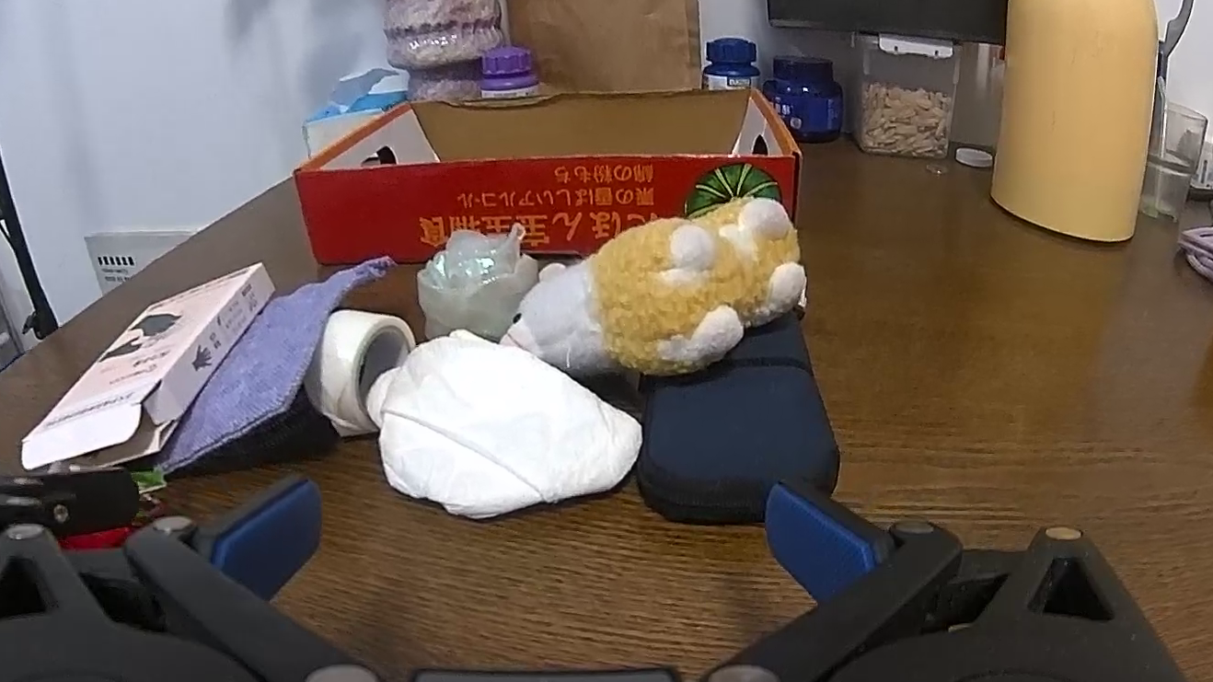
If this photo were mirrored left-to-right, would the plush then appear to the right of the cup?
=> no
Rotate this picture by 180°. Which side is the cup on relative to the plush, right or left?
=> right
